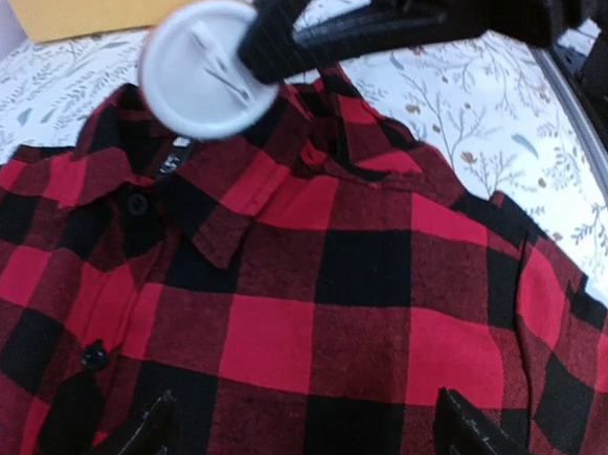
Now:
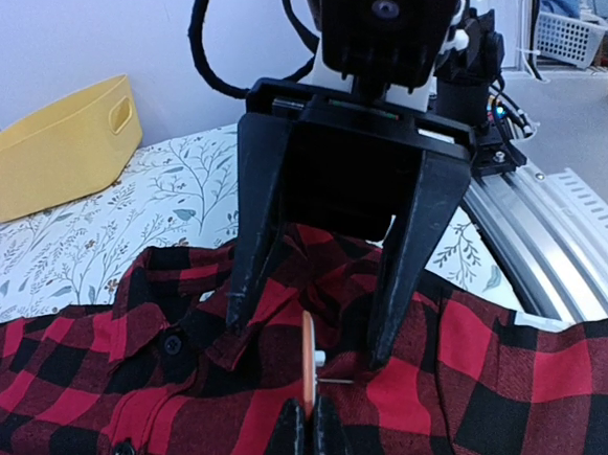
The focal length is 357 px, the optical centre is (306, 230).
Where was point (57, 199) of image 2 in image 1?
[112, 24]
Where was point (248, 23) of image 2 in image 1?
out of view
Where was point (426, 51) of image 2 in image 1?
moved
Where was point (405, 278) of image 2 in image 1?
moved
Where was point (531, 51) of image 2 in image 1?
out of view
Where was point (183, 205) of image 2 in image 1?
hidden
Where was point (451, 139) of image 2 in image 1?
out of view
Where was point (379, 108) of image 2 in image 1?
out of view
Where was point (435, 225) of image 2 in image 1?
moved
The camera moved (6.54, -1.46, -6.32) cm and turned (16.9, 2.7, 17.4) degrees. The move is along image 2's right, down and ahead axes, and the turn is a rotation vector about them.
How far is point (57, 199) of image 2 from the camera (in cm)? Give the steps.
In image 1: (112, 24)
Lens distortion: too large to triangulate
Depth ≈ 41.9 cm
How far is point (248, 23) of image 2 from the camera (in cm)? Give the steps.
In image 1: out of view, so can't triangulate
Depth ≈ 47.0 cm
